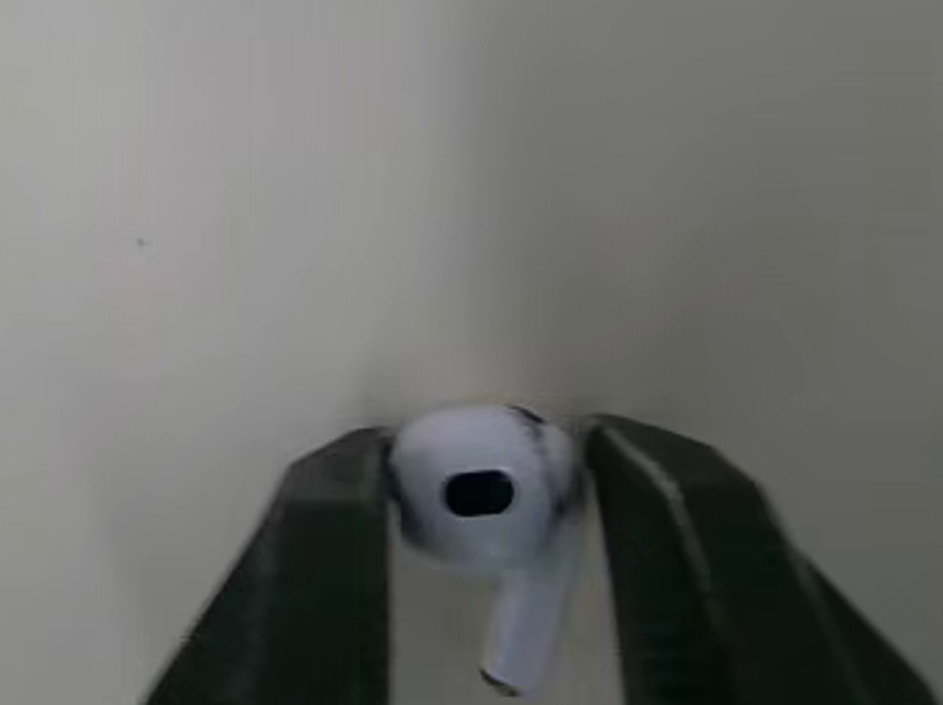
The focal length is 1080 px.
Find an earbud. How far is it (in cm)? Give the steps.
Location: (485, 479)
Edges: (433, 553), (580, 545)
Size in pixels = sqrt((580 - 433)^2 + (553 - 545)^2) = 147 px
True size ≈ 1.4 cm
Depth = focal length * true size / size in pixels = 1080 * 1.4 / 147 = 10.3 cm
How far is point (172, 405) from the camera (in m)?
0.10
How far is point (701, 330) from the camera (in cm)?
9.9
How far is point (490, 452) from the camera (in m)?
0.10
